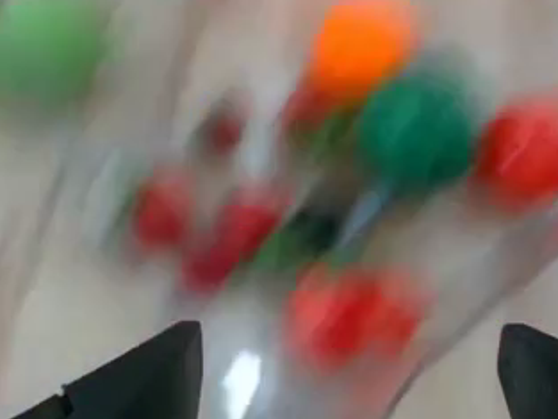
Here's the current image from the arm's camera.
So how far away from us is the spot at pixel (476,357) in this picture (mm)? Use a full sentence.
From where the picture was taken, the spot at pixel (476,357) is about 277mm away.
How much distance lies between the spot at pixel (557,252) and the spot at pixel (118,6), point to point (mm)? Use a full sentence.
As the crow flies, the spot at pixel (557,252) to the spot at pixel (118,6) is 271mm.
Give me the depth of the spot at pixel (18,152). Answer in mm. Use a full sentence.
The distance from the camera to the spot at pixel (18,152) is 268mm.
